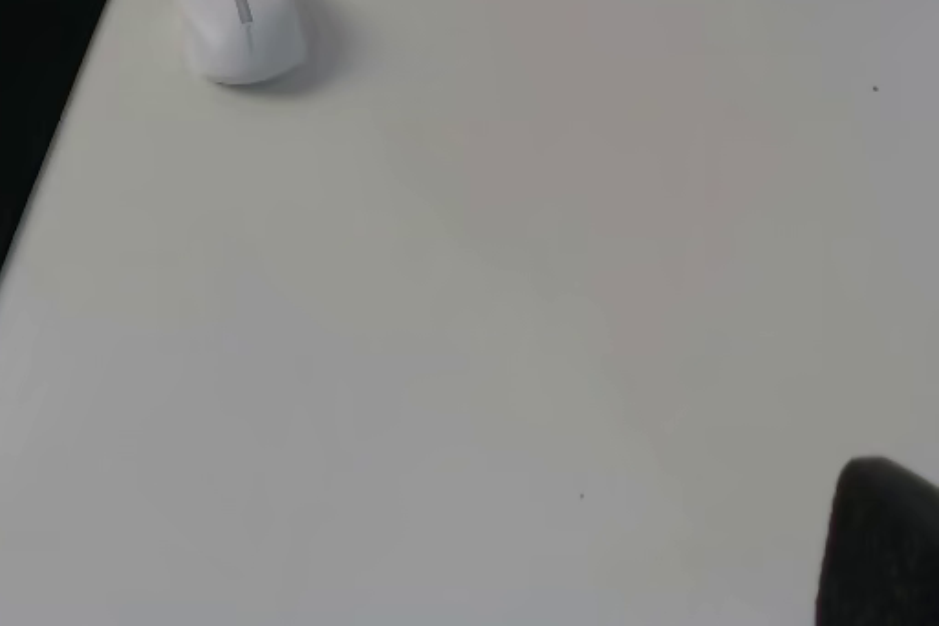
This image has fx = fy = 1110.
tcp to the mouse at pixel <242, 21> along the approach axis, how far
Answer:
Approximately 424 mm.
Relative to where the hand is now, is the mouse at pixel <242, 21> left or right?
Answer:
The answer is left.
